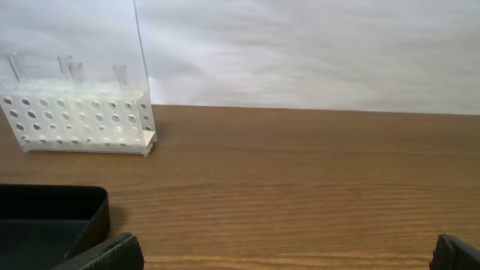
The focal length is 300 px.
Need the left-right offset of the black tray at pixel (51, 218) wrt the fingertips. Answer in cm. -> left by 26.3 cm
how far forward along the gripper's axis is the black tray relative to the finger tips
Answer in cm. -> 18.3 cm
